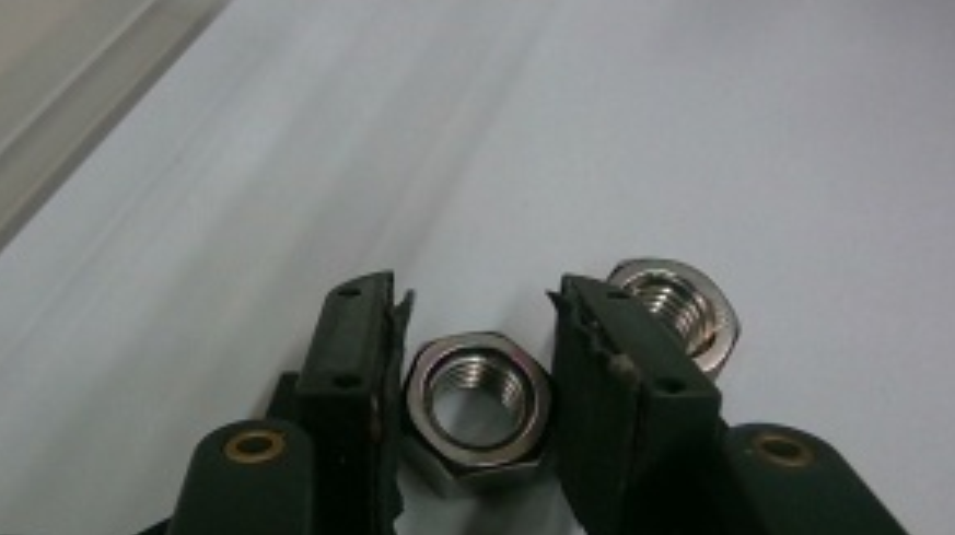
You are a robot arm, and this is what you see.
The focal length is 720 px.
**Question:** From the camera, how far is the small metal nut at (470,362)? Round it. Spell it out.
**Answer:** Nine centimetres

**Question:** Does the small metal nut at (470,362) fit in 3 centimetres of space side to side? Reply YES or NO.
**Answer:** YES

